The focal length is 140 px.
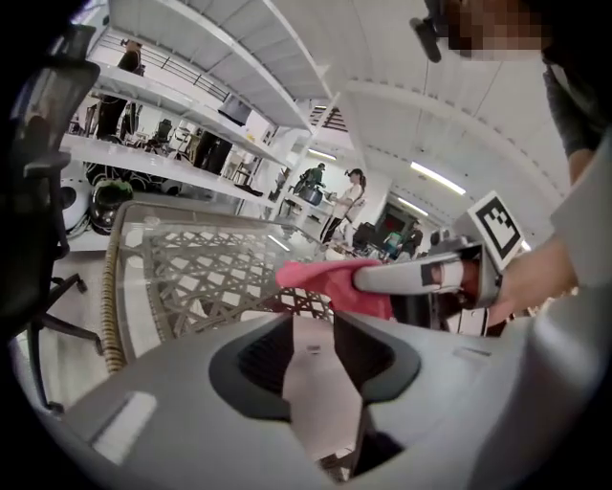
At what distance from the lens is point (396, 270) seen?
117 mm

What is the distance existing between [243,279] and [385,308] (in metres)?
0.205

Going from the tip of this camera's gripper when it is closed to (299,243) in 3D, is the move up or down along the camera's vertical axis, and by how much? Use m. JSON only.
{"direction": "up", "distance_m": 0.044}

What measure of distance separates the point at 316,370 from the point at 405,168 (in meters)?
4.547

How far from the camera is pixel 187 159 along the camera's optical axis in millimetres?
1099

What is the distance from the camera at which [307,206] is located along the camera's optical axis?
1857 mm

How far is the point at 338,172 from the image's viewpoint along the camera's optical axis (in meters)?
4.688

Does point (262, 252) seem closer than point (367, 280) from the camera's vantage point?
No

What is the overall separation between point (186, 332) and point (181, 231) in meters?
0.216

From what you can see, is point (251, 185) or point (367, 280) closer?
point (367, 280)

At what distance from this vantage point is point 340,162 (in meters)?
4.635

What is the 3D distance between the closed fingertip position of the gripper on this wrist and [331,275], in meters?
0.054

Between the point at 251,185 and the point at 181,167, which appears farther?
the point at 251,185

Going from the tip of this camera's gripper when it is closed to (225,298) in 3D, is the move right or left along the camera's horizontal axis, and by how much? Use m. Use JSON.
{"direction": "left", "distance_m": 0.116}

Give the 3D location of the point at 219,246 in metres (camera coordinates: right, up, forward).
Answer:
(-0.176, -0.011, 0.263)

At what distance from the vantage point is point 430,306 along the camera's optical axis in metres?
0.121

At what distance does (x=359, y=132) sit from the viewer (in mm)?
2758

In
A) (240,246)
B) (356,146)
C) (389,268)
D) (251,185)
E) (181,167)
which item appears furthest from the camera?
(356,146)

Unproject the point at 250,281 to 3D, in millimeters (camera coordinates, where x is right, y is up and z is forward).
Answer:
(-94, -68, 223)

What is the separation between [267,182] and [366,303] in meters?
1.796

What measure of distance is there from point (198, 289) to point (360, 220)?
4827 mm

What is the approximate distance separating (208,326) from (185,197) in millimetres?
1675

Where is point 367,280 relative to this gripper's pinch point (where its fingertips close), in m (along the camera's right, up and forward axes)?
(0.050, 0.015, 0.019)

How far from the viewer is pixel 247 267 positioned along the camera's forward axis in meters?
0.253

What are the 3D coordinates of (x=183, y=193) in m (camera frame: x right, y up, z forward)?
(-1.253, 0.477, 1.150)

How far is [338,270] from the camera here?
155 mm

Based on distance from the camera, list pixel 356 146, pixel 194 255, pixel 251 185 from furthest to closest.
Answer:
1. pixel 356 146
2. pixel 251 185
3. pixel 194 255
